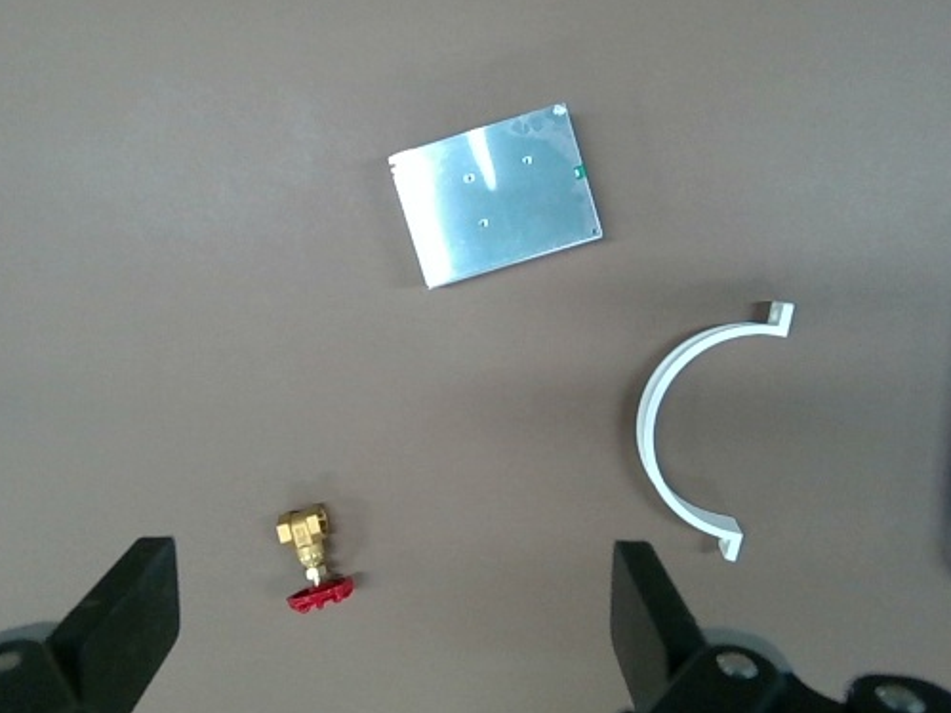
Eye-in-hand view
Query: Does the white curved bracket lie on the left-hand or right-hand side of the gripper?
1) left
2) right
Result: 2
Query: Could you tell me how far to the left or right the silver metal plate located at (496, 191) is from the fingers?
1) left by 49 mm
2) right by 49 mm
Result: 2
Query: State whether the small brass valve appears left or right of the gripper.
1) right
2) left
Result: 2
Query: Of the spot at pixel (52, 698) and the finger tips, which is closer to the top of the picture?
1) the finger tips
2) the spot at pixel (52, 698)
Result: 1
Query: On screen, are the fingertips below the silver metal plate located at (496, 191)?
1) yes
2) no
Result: 1
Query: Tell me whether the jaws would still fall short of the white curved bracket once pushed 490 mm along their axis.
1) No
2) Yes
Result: 1
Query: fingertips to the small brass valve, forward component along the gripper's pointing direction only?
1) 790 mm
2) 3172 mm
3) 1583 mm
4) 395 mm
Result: 4
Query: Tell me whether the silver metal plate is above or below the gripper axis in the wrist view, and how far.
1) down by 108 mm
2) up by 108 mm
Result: 2
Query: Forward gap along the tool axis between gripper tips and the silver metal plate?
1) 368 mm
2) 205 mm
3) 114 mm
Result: 1
